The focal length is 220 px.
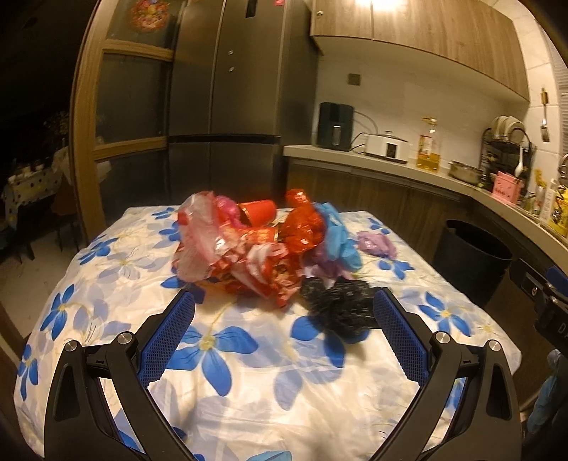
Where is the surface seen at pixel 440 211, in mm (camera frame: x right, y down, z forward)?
(781, -103, 881)

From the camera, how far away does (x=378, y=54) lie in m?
0.992

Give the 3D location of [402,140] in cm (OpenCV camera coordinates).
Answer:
(68.8, -52.6, 104.9)

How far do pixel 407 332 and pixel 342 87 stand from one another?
1658 millimetres

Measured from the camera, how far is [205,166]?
1.093 meters

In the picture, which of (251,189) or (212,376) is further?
(251,189)

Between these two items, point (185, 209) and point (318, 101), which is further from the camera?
point (318, 101)

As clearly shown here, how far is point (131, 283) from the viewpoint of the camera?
0.839 ft

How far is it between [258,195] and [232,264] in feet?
2.758

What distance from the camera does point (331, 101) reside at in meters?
1.345

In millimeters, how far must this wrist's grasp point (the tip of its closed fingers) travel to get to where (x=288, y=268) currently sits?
144

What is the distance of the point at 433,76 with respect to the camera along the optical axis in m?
0.978

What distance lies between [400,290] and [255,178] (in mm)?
857

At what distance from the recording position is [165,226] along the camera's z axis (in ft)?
1.457

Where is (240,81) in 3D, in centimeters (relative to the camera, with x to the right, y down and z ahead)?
(-20.2, -71.5, 84.7)

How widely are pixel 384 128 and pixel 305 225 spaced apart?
4.535 ft

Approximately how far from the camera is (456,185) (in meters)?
0.791

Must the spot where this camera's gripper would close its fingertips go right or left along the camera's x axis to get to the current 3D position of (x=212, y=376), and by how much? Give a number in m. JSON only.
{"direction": "left", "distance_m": 0.066}

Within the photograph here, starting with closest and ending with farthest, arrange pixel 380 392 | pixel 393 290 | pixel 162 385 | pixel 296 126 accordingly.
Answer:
pixel 162 385
pixel 380 392
pixel 393 290
pixel 296 126

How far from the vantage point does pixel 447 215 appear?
2.858 feet

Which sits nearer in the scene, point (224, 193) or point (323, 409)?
point (323, 409)

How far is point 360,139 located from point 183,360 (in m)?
1.385

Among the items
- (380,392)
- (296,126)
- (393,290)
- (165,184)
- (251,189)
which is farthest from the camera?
(165,184)

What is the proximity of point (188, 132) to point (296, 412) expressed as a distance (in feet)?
4.191

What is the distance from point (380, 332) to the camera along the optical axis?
0.810 feet

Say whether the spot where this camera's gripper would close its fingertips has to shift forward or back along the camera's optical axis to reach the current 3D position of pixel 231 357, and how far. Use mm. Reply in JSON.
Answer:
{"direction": "forward", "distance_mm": 59}

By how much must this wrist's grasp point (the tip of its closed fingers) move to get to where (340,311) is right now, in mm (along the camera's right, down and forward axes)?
(60, 48, 82)
